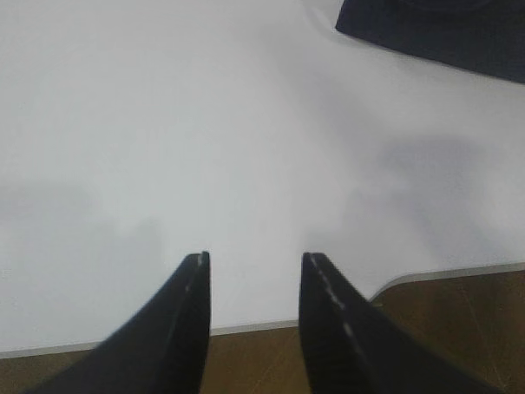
Relative to my fingers, the lunch bag at [439, 20] is on my right.
The vertical component of the lunch bag at [439, 20]'s offset from the gripper axis, in the wrist image, is 0.062 m up.
The axial distance from the jaws to the lunch bag at [439, 20] is 0.350 m.
